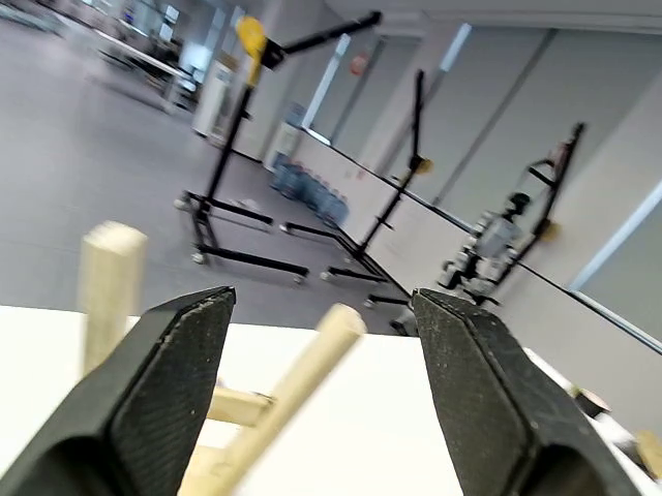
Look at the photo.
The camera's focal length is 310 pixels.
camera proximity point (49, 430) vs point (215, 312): point (49, 430)
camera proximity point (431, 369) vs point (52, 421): point (52, 421)
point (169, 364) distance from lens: 6.4cm
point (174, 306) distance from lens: 7.4cm
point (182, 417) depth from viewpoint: 7.1cm
